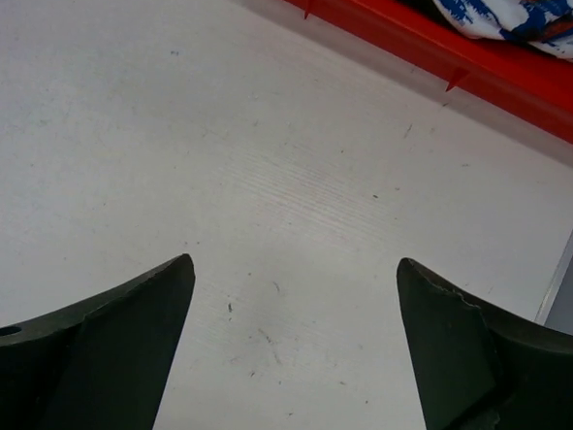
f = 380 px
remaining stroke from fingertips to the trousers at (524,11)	23.5 cm
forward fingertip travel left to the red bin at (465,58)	20.2 cm
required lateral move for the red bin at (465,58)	right
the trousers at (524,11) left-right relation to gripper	right
